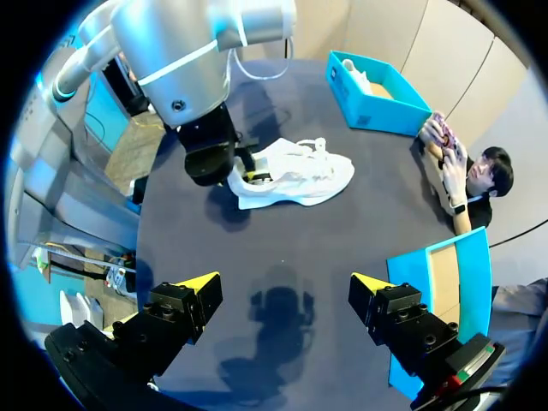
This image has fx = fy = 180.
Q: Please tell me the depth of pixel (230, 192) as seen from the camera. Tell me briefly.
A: That's 16.7 inches.
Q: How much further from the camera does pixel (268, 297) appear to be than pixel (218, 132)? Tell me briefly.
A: by 5.2 inches
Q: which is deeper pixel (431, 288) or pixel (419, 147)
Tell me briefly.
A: Pixel (419, 147) is more distant.
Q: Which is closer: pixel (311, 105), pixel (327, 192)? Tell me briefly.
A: I'd say pixel (327, 192).
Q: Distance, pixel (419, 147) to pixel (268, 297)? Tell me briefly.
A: About 27.6 inches, straight-line.
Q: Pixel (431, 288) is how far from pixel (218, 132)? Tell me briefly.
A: ~16.3 inches
